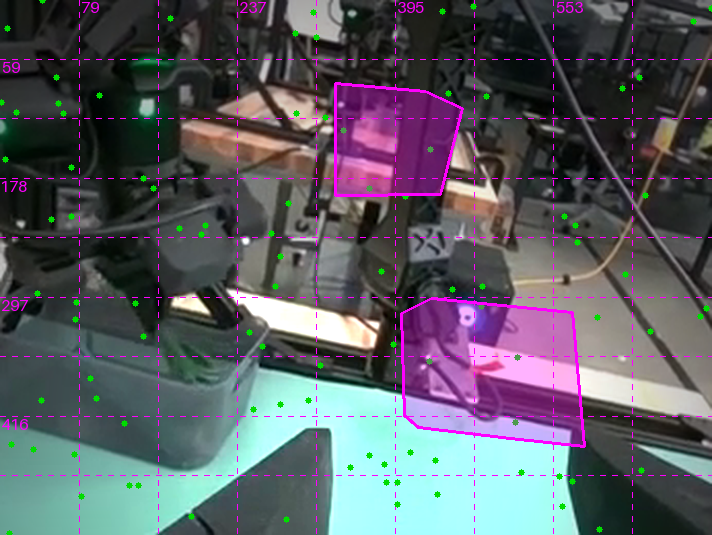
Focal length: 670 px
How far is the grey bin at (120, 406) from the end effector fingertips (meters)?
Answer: 0.419 m
